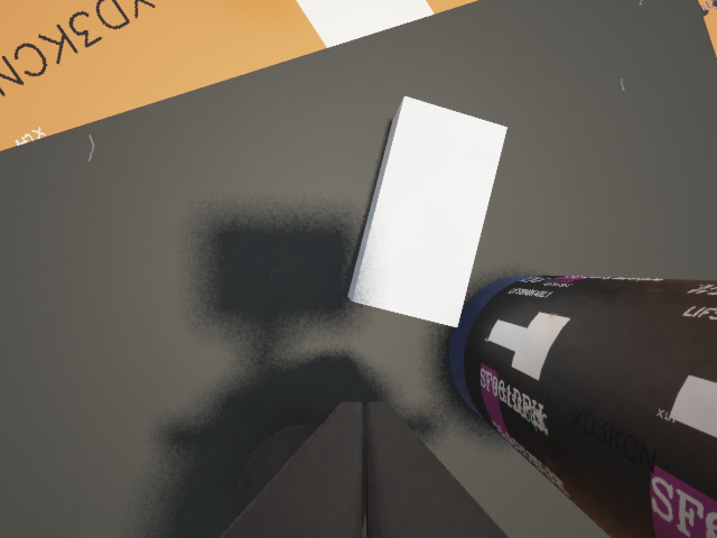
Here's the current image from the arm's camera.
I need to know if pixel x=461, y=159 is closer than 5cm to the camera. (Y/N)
N

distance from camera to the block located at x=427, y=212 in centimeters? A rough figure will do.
13cm

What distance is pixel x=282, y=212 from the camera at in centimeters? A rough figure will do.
14cm

